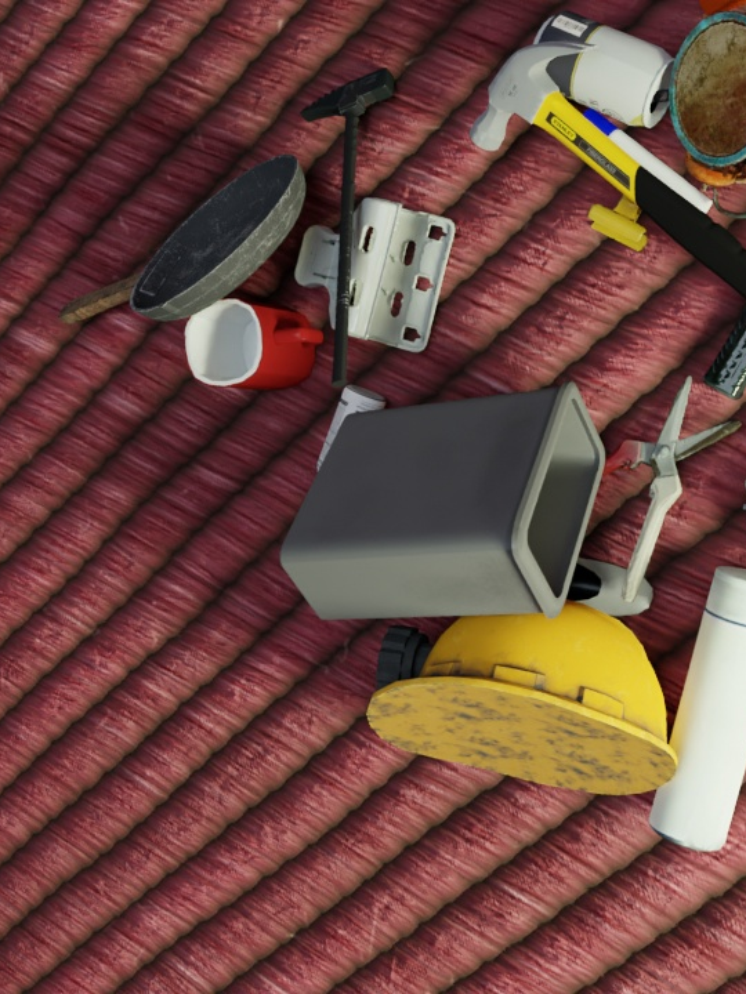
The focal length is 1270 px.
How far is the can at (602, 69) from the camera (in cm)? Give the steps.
Opposite edges: (533, 43), (666, 96)
Real size ≈ 11.9 cm
Size in the image = √((666 - 533)² + (96 - 43)²) = 143 px
Depth = focal length · real size / size in the image = 1270 · 11.9 / 143 = 105.7 cm
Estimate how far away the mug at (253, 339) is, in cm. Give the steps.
Opposite edges: (184, 332), (322, 342)
Real size ≈ 12.9 cm
Size in the image = √((322 - 184)² + (342 - 332)²) = 138 px
Depth = focal length · real size / size in the image = 1270 · 12.9 / 138 = 118.7 cm
